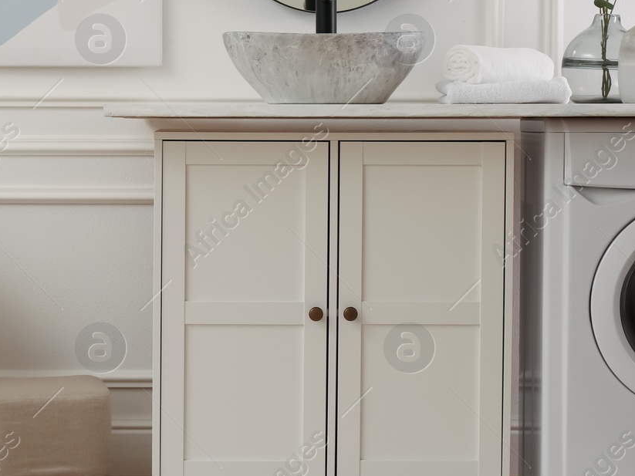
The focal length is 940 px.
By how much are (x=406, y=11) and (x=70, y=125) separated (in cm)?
91

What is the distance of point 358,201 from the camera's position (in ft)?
6.35

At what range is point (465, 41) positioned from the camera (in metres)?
2.45

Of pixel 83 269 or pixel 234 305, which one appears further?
pixel 83 269

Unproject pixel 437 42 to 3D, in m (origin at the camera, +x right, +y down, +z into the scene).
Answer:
(0.31, -0.50, 2.44)

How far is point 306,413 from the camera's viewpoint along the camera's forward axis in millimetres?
1957

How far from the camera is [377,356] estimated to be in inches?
77.3

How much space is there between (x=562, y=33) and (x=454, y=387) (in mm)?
1013

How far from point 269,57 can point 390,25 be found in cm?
60

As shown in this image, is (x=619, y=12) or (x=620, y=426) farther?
(x=619, y=12)

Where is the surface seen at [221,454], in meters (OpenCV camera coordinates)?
(-0.20, 0.44, 1.95)

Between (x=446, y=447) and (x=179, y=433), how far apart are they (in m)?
0.55

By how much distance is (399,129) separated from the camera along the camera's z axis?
232 centimetres

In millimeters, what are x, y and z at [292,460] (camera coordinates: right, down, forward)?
(-52, 457, 1962)

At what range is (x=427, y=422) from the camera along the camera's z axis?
1.98 metres

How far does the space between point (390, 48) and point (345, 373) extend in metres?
0.67

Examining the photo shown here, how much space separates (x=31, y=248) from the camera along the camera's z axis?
239 centimetres

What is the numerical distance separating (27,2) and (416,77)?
3.30 ft

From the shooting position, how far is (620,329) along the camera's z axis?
1976mm

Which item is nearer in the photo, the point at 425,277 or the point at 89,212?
the point at 425,277

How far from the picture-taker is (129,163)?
7.86 ft
